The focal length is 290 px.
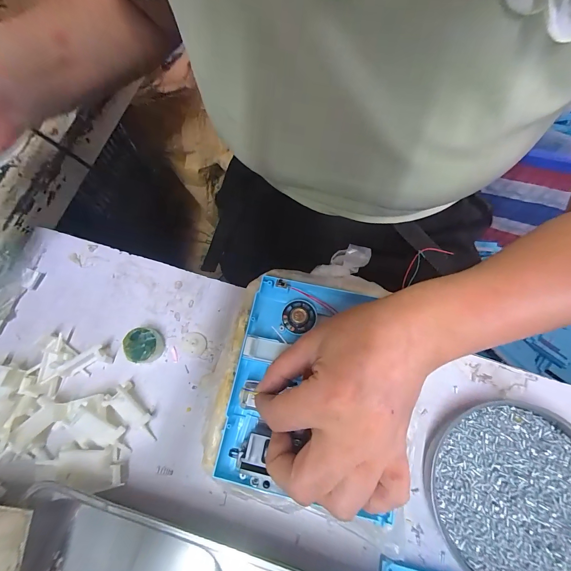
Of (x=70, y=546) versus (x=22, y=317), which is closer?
(x=70, y=546)

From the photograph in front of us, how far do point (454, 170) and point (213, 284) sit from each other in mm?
225

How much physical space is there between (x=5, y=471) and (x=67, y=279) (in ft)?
0.595

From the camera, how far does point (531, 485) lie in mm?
227

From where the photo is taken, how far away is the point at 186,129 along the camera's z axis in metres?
0.527

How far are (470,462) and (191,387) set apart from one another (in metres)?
0.246

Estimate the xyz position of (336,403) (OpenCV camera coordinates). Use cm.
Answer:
(2.5, 6.0, 14.4)

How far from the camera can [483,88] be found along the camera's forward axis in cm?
16.8

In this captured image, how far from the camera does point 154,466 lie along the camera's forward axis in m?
0.243

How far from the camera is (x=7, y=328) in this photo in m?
0.289

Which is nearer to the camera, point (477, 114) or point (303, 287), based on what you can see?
point (477, 114)

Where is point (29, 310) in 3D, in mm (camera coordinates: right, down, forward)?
(-269, 27, 297)

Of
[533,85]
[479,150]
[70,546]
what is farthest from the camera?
[70,546]

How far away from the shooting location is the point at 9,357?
10.88 inches

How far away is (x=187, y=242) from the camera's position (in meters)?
0.935

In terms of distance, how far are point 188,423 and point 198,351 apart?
0.065 m

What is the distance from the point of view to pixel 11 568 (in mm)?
176

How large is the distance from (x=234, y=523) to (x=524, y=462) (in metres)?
0.241

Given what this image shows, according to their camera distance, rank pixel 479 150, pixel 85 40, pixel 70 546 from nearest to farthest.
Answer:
1. pixel 479 150
2. pixel 70 546
3. pixel 85 40

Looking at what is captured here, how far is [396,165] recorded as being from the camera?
0.214 m

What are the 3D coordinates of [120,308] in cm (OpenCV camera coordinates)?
(-17.0, 2.5, 29.3)

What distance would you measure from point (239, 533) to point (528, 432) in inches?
9.89

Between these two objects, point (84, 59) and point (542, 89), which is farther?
point (84, 59)
